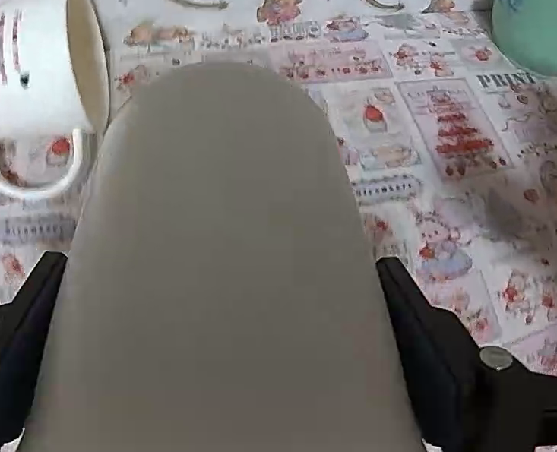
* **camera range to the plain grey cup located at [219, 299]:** 8cm
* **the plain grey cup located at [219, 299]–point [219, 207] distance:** 2cm
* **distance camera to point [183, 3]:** 25cm
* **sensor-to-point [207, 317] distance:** 8cm
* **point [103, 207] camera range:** 10cm
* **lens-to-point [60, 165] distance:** 22cm
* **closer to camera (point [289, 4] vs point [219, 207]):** point [219, 207]
